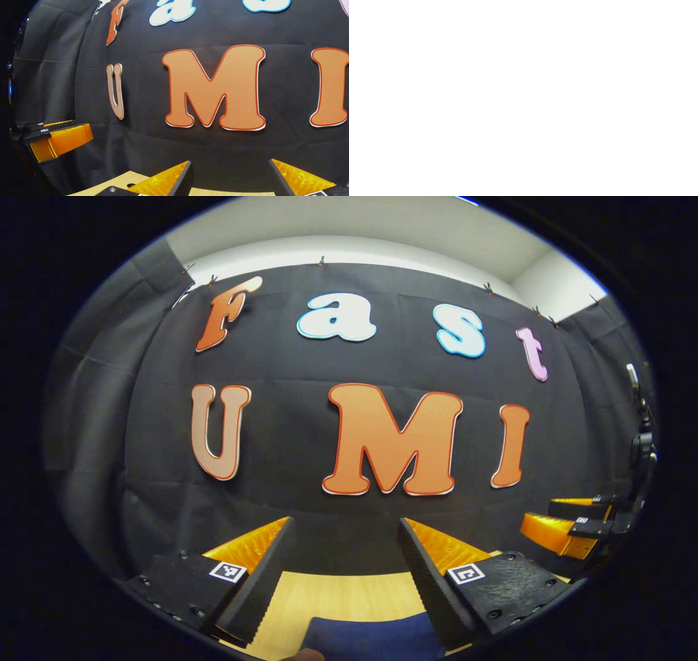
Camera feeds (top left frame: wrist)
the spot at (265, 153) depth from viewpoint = 0.403 m
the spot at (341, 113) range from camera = 0.254 m
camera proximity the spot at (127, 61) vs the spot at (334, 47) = the spot at (334, 47)
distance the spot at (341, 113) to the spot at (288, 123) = 0.209 m
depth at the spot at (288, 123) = 0.359 m
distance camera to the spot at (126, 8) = 0.726 m
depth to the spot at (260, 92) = 0.399 m
